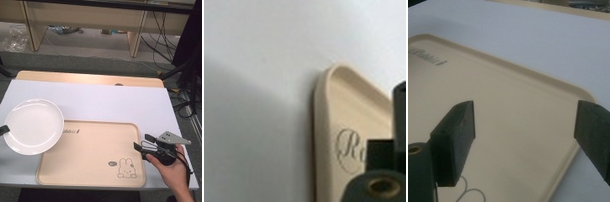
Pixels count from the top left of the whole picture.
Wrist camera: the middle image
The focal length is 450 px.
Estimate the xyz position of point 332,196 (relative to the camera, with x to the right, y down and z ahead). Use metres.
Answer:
(0.015, 0.052, 0.249)

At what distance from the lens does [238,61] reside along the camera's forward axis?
230mm

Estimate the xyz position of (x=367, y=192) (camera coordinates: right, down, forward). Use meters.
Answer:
(0.010, 0.014, 0.071)

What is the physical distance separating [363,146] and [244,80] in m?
0.116

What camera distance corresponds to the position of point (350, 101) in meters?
0.316

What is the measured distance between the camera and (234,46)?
0.755ft

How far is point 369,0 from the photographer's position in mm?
407

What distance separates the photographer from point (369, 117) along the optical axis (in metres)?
0.335

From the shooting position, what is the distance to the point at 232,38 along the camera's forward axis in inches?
9.08

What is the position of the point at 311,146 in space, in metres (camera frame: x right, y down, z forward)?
(0.004, 0.026, 0.265)

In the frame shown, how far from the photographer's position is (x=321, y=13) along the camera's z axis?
0.319 m

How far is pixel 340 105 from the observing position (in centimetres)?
30.2

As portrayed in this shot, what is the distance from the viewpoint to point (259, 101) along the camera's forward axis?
0.774 feet
